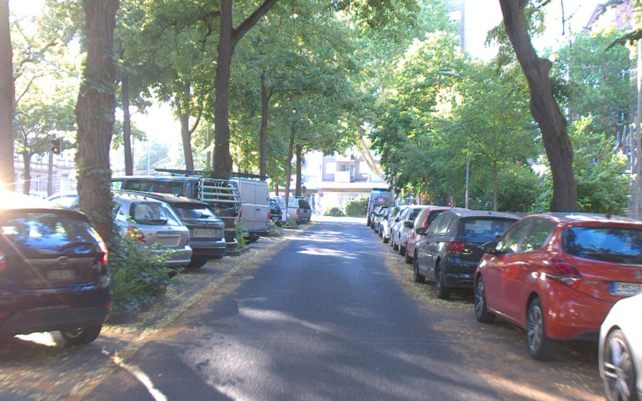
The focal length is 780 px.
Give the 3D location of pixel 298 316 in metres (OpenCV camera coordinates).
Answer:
(-0.30, 1.48, 10.35)

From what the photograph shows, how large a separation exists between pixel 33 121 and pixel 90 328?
45015 mm

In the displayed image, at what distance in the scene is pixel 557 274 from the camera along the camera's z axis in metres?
7.75

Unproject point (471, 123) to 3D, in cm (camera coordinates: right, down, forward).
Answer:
(552, -271, 2859)

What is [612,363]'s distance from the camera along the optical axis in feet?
20.0

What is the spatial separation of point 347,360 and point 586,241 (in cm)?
263

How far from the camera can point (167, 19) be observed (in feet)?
75.4

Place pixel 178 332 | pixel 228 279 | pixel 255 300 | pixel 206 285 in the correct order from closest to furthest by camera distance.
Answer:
pixel 178 332 < pixel 255 300 < pixel 206 285 < pixel 228 279

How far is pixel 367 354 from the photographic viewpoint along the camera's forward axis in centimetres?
780

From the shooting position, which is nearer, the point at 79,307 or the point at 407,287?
the point at 79,307

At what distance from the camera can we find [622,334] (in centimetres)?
591

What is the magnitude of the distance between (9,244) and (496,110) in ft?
89.0

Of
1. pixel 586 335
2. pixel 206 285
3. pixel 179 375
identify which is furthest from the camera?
pixel 206 285

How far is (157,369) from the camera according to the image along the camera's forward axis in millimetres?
6993

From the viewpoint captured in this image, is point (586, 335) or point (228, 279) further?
point (228, 279)

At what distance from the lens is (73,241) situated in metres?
7.41

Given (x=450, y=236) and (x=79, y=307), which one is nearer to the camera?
(x=79, y=307)

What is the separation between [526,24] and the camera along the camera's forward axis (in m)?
21.7

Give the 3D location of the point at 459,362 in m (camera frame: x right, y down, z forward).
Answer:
(1.35, 1.51, 7.62)

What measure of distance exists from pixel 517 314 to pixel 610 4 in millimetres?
5657

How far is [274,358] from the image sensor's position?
296 inches

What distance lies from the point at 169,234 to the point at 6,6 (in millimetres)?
9408

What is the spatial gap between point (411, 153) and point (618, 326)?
40800 mm
